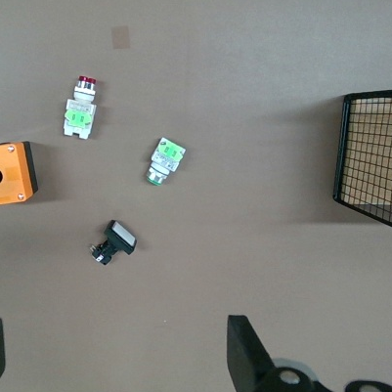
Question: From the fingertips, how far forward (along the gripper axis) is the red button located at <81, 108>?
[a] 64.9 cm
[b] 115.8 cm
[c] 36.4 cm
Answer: c

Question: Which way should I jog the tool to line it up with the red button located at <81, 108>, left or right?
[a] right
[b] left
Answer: b

